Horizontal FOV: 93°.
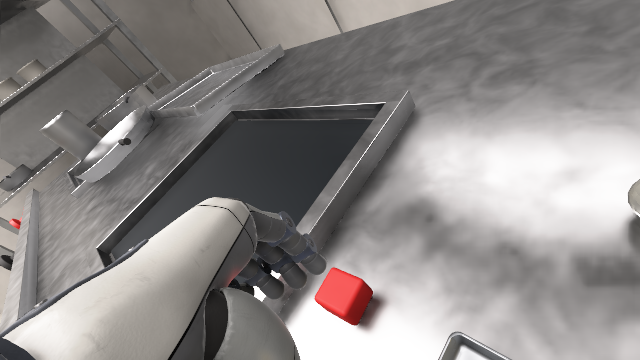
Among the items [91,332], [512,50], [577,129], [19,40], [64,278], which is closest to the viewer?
[91,332]

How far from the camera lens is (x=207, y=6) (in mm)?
4283

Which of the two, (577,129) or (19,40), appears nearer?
(577,129)

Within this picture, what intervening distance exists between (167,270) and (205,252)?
1.5 centimetres

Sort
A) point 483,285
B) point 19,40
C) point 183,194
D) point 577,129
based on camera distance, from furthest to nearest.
point 19,40 → point 183,194 → point 577,129 → point 483,285

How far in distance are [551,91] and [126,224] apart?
89.8 cm

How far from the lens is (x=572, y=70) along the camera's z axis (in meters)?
0.390

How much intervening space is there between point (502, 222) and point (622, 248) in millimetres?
87

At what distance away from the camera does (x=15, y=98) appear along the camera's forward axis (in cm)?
247.0

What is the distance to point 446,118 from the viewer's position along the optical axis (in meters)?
0.453

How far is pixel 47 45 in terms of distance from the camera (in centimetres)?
289.4

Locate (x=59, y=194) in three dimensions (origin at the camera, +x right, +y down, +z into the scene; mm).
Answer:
(-1376, 77, 1618)

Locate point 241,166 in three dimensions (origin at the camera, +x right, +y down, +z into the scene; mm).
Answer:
(-176, -30, 685)

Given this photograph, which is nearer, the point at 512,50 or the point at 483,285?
the point at 483,285

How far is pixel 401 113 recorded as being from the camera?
485mm

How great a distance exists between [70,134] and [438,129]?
1.982 m

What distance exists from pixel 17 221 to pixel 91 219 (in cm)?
99.8

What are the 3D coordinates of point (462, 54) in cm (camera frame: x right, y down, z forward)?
(25.2, -22.2, 54.3)

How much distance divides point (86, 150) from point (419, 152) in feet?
6.460

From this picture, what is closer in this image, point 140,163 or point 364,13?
point 140,163

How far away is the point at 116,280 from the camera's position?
76mm

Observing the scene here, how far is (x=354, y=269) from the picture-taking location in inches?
14.20

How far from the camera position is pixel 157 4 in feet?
13.960
